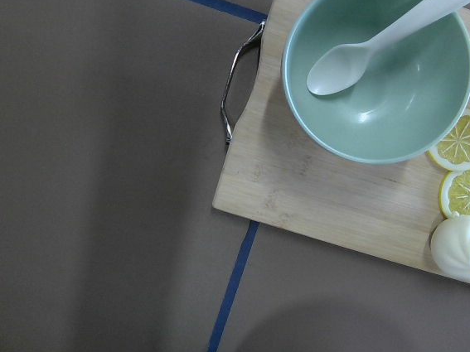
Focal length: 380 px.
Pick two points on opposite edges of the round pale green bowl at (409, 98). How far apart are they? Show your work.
True size ≈ 13.5 cm
Edges: (313, 2), (442, 136)
Size in pixels = √((442 - 313)² + (136 - 2)²) = 186 px
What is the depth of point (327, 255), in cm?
36.6
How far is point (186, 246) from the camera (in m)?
0.36
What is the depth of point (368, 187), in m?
0.35
